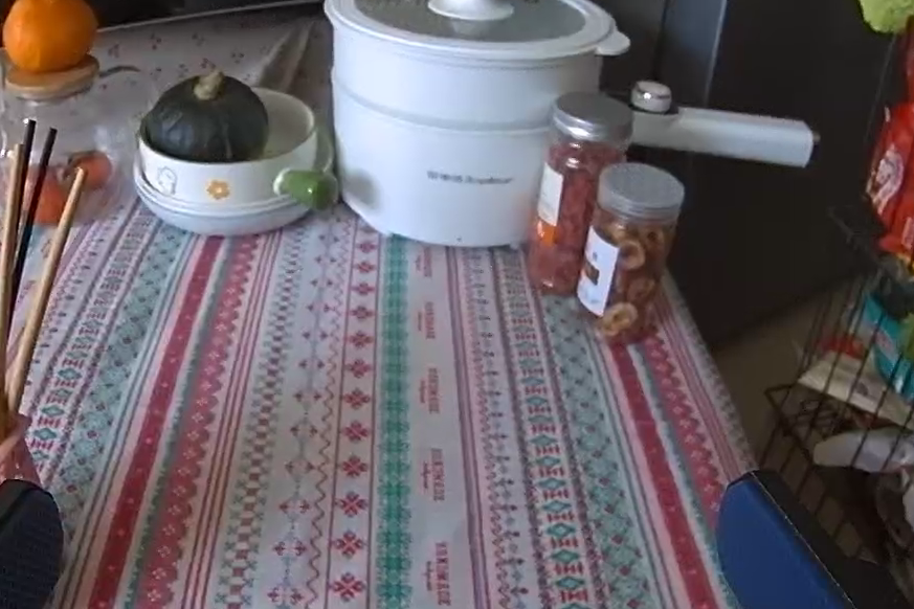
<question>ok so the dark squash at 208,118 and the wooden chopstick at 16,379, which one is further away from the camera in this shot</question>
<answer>The dark squash is the farther one.</answer>
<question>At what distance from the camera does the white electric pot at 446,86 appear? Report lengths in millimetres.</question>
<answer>Close to 551mm.</answer>
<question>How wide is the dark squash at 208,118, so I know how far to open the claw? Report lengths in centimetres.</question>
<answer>Around 10.3cm across.</answer>
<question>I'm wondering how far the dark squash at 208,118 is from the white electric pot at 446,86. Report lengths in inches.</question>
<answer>They're about 7.8in apart.</answer>
